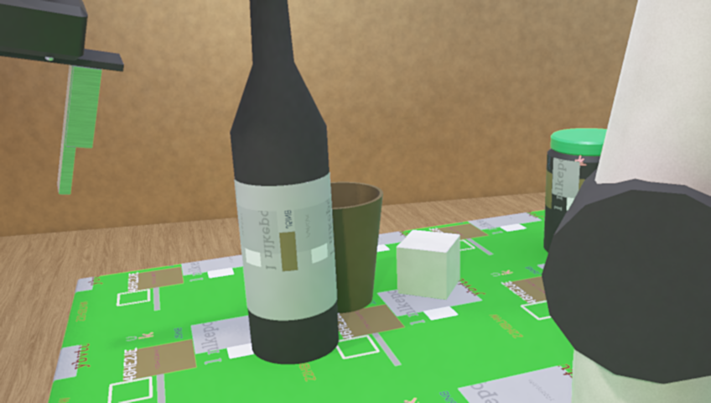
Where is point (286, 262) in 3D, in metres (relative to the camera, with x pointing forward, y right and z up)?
(0.505, -0.053, -0.047)

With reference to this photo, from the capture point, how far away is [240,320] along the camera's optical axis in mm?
611

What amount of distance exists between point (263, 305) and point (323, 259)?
6.0cm

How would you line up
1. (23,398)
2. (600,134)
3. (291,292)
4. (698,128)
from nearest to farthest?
(698,128) → (291,292) → (600,134) → (23,398)

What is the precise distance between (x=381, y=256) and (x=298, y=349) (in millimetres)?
242

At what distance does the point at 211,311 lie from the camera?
63.0cm

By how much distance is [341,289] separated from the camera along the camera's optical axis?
1.982ft

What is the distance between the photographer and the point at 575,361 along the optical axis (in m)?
0.32

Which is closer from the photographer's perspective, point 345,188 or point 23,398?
point 345,188

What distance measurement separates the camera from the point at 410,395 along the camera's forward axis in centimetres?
48.1

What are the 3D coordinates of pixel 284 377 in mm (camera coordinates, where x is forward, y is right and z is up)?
(513, -56, -138)

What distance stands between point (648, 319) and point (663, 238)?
1.36 inches

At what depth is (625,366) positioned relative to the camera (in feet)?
0.88

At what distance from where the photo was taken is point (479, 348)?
0.54m

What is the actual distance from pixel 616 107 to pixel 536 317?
352 millimetres

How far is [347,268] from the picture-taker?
0.60m

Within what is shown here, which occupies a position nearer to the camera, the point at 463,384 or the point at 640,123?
the point at 640,123
